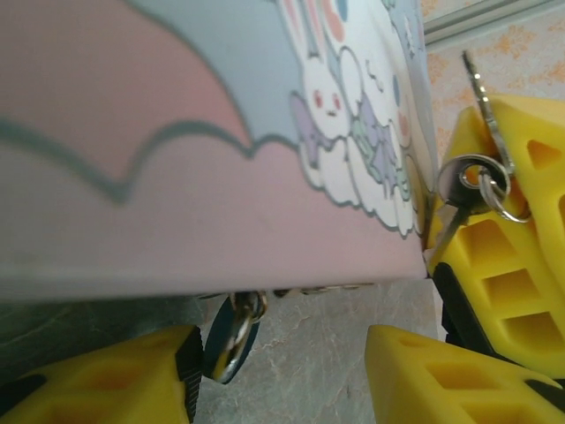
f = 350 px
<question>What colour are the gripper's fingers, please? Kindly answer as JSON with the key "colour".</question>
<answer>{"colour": "yellow"}</answer>
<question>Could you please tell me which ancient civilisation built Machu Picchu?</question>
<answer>The Inca</answer>
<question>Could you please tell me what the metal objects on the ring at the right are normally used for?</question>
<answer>Opening locks</answer>
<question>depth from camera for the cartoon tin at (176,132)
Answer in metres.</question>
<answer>about 0.035 m</answer>
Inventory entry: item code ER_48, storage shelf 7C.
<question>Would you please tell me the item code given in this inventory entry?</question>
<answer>The item code is ER_48.</answer>
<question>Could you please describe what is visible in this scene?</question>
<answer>A pastel box-like object printed with cartoon rabbits fills much of the upper part of the view, above a grey-green, marbled surface. Yellow gripper parts with hollow openings appear along the bottom and right, and keys on a metal ring rest by the right-hand one. Another small metal ring with a dark, rounded item hangs near the lower edge of the box-like object.</answer>
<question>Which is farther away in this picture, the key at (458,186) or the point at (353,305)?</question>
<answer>the point at (353,305)</answer>
